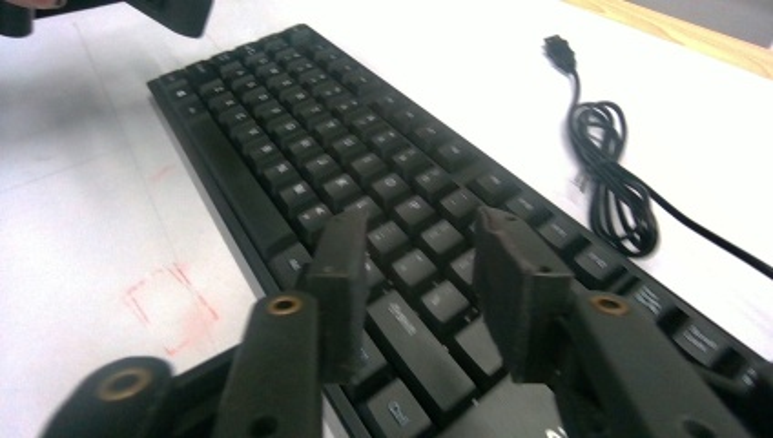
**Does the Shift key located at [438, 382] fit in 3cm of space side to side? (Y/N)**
Y

